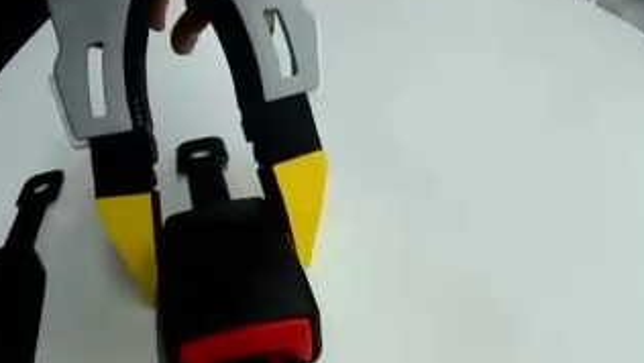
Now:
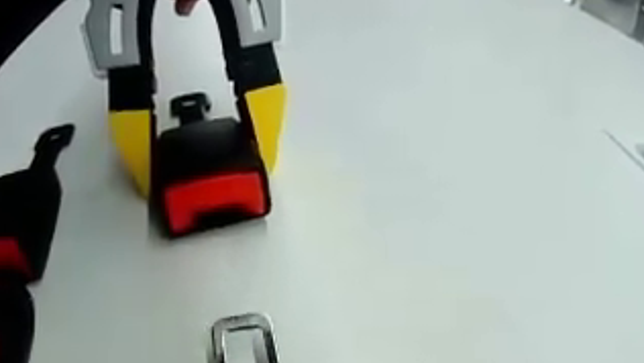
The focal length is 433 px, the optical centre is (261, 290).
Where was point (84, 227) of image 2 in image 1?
[76, 335]
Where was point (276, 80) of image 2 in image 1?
[313, 146]
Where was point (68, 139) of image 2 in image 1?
[55, 193]
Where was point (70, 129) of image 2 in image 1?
[58, 178]
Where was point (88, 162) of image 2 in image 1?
[80, 231]
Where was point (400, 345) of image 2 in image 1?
out of view
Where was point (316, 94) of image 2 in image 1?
[353, 139]
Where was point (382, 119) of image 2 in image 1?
[432, 178]
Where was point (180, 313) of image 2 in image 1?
out of view
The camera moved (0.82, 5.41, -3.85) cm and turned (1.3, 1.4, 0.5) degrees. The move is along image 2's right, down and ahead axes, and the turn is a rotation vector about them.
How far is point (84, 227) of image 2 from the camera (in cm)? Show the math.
Match in image 1: (76, 335)
Lens distortion: too large to triangulate
Depth ≈ 20.0 cm
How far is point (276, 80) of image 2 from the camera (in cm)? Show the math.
Match in image 1: (313, 146)
Lens distortion: too large to triangulate
Depth ≈ 20.0 cm
